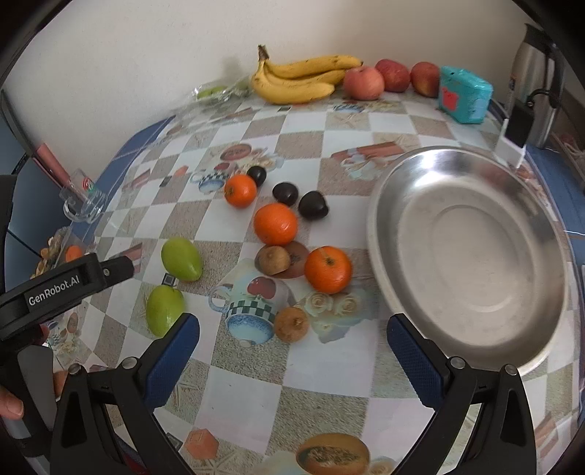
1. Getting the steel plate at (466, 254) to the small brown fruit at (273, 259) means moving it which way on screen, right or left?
left
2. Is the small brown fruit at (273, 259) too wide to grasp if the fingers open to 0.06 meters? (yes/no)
no
